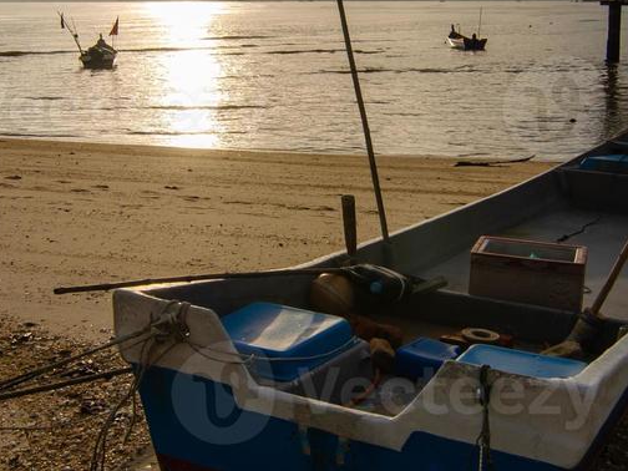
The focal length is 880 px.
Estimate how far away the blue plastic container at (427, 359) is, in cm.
486.7
